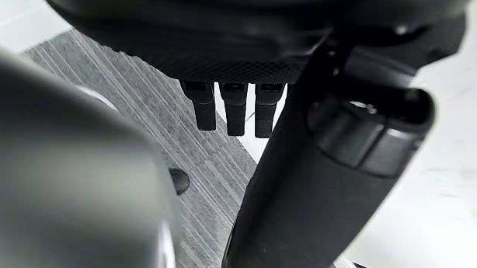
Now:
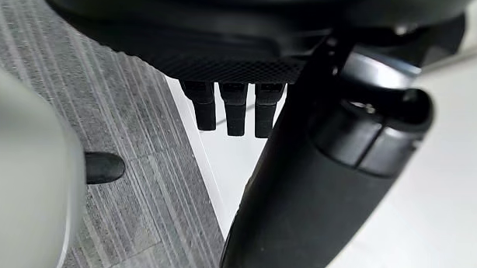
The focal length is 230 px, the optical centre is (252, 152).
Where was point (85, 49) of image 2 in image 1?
[120, 83]
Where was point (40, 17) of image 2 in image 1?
[74, 69]
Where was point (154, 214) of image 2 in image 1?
[227, 212]
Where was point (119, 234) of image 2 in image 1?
[203, 237]
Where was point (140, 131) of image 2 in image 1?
[190, 141]
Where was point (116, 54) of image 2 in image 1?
[147, 78]
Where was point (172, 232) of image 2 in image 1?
hidden
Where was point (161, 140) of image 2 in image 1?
[210, 143]
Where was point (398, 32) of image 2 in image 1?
on the gripper
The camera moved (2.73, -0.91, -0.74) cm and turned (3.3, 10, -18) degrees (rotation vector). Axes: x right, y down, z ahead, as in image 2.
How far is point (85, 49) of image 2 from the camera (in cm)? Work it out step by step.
Same point in image 1: (120, 83)
Lens distortion: small
Corrected for the turn = (120, 83) rotated by (-3.3, -10, 18) degrees = (95, 43)
Disparity in x = 95 - 85 = 10 px
Pixels from centre = 95 - 252 = -157 px
Depth = (focal length * move right - pixels from centre * move ahead) / disparity = (230 * 2.73 - (-157) * (-0.74)) / 10 = (627.9 - 116.18) / 10 = 511.72 / 10 = 51.2 cm
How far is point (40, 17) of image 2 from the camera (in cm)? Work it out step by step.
Same point in image 1: (74, 69)
Lens distortion: small
Corrected for the turn = (74, 69) rotated by (-3.3, -10, 18) degrees = (46, 8)
Disparity in y = 8 - 17 = -9 px, too small to triangulate
Estimated depth ≈ 46.7 cm
